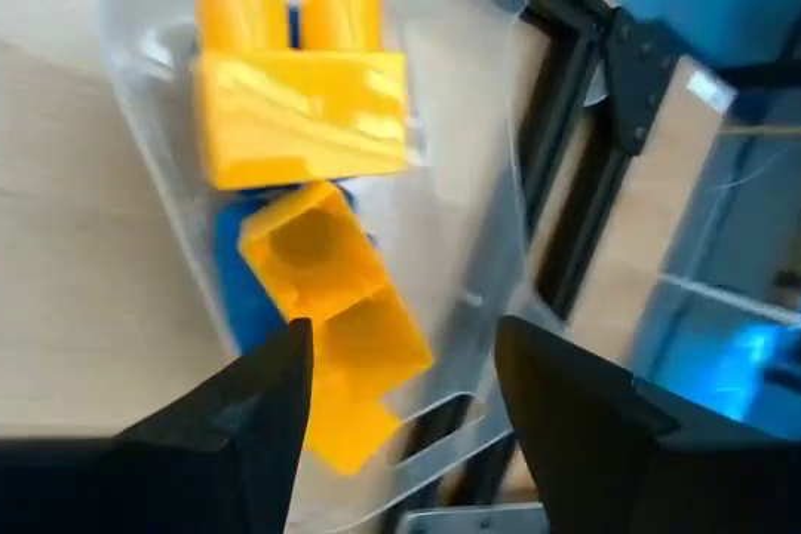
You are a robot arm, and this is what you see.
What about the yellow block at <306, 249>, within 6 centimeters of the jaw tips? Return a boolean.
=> True
